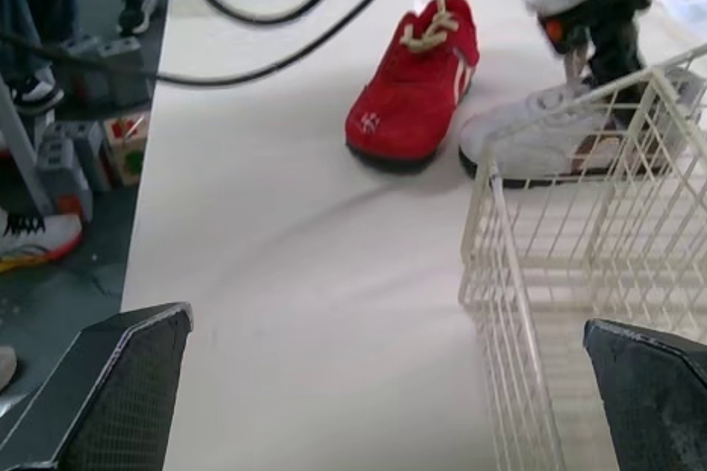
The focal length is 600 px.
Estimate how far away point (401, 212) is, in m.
0.380
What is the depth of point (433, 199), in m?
0.387
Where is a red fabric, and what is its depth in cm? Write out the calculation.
Location: (398, 121)
Edges: (384, 60), (456, 101)
Span in the image = sqrt((456 - 384)^2 + (101 - 60)^2) = 83 px
Physical span ≈ 5.8 cm
Distance = focal length * physical span / span in the image = 600 * 5.8 / 83 = 41.9 cm
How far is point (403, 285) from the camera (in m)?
0.338
